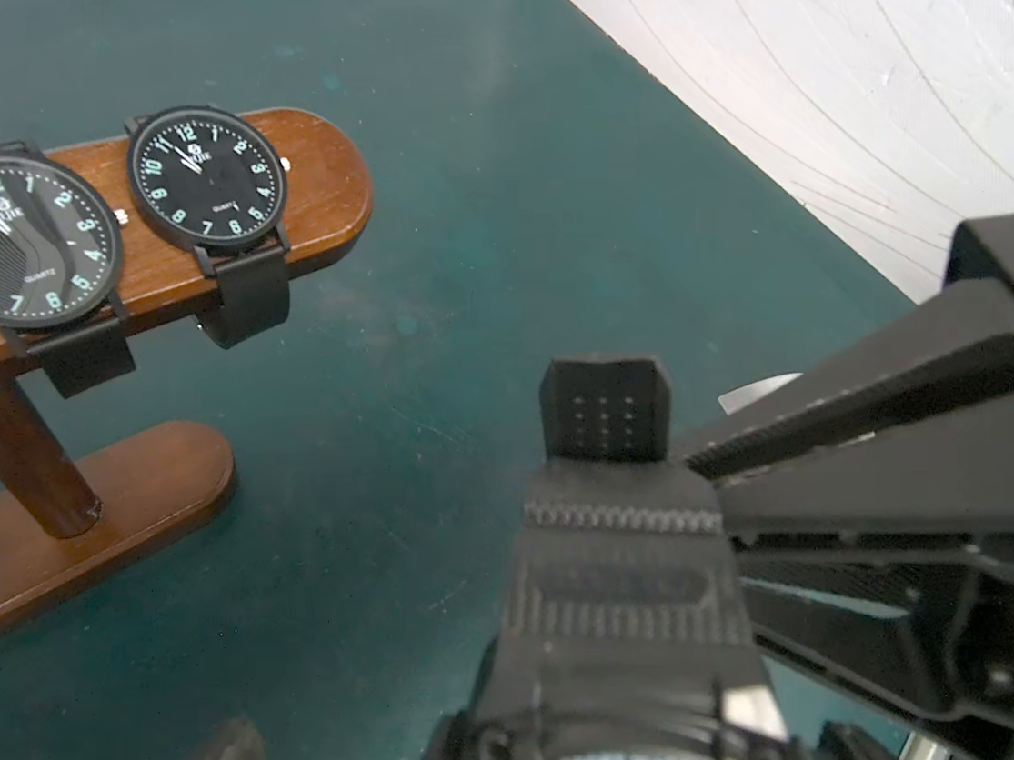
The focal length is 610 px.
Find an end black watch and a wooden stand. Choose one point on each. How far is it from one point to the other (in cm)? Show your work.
End black watch: pixel (205, 171), depth ≈ 16.9 cm
Wooden stand: pixel (24, 550), depth ≈ 23.6 cm
Difference across the image ≈ 15.5 cm
Depth difference = 23.6 - 16.9 = 6.7 cm
Straight-line distance = √(difference across the image² + depth difference²) = √(15.5² + 6.7²) = 16.9 cm
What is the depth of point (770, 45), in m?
0.558
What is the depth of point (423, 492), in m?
0.309
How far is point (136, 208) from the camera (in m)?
0.161
